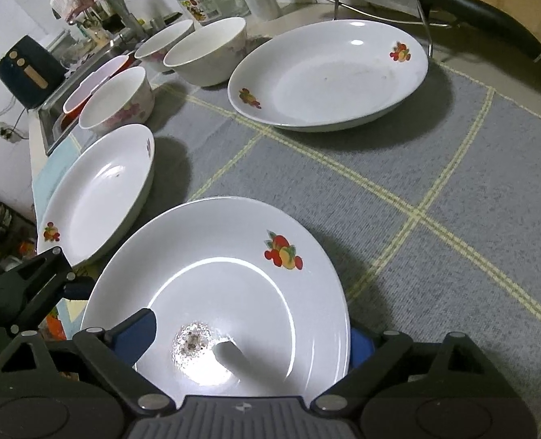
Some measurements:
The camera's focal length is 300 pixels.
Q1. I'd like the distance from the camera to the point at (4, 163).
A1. 136.5 cm

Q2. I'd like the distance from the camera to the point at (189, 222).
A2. 19.7 cm

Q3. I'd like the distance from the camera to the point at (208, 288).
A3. 18.7 cm

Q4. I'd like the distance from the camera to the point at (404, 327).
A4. 14.2 cm

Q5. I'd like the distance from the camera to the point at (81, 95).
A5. 63.6 cm

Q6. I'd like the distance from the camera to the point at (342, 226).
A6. 18.7 cm

